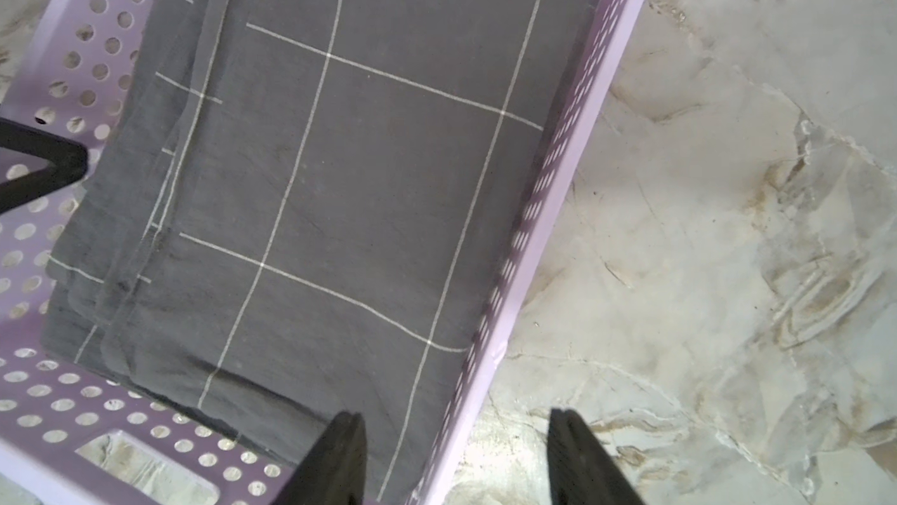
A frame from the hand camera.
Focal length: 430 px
### Which way is the shallow lavender perforated plastic basket @ column 9, row 390, left or right of the gripper jaws?
left

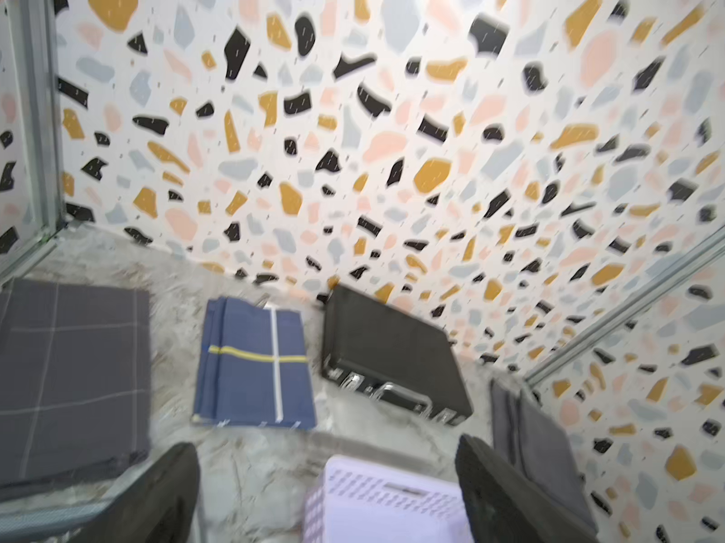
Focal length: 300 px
### Which way is the navy folded cloth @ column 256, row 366, left or right of the gripper jaws?
left

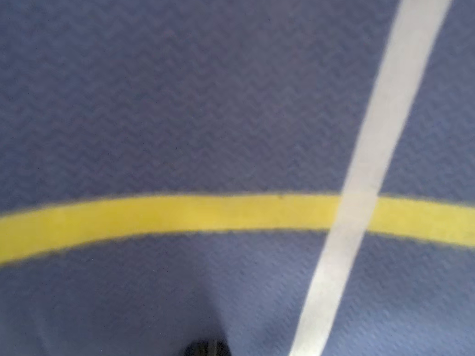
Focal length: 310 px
### Which way is the blue pillowcase @ column 154, row 89, left or right of the gripper jaws?
left

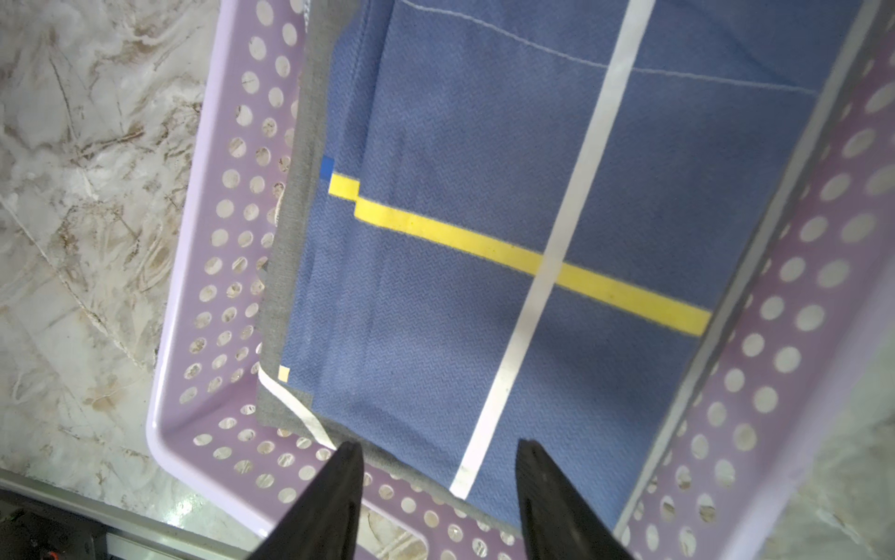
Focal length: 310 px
### Which way is the lavender basket @ column 231, row 243, left or right of the gripper jaws?
left

